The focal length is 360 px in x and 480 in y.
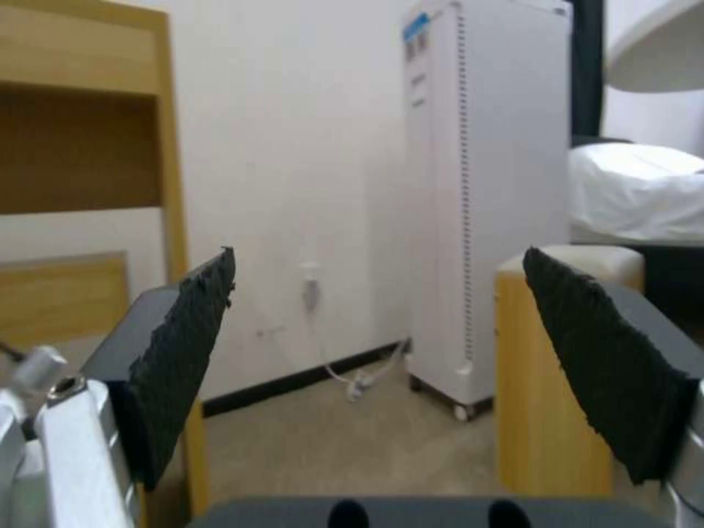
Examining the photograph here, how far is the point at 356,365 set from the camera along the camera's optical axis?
1598mm

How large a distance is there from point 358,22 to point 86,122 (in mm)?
1164

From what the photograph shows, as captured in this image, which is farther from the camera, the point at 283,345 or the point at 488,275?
the point at 283,345

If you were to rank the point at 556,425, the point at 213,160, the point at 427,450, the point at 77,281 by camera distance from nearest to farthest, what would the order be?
the point at 77,281 < the point at 556,425 < the point at 427,450 < the point at 213,160

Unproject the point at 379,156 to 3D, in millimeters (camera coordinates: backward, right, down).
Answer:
(-1656, 124, -363)

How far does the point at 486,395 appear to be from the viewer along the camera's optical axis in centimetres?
114.2

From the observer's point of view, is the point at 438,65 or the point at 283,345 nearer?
the point at 438,65

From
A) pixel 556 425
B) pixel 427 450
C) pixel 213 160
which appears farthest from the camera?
pixel 213 160

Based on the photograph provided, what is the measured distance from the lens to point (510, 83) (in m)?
1.12

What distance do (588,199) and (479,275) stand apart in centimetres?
117.8

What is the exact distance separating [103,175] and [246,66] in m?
0.69

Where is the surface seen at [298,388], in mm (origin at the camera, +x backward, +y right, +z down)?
(-1443, -223, 391)

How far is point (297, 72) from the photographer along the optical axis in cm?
144.3

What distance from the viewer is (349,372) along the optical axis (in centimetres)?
156.3

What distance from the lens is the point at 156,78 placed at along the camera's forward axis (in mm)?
562

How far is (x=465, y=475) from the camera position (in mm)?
903

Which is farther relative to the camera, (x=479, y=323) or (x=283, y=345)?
(x=283, y=345)

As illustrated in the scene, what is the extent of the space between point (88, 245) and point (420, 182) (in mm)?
1071

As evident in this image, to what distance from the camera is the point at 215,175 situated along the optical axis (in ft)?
4.23

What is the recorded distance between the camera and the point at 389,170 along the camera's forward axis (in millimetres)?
1682

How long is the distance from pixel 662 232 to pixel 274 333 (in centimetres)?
176.0

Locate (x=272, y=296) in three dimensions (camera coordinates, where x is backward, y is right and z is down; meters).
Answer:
(-1.394, -0.315, 0.107)

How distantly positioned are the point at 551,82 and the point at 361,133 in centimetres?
75.3
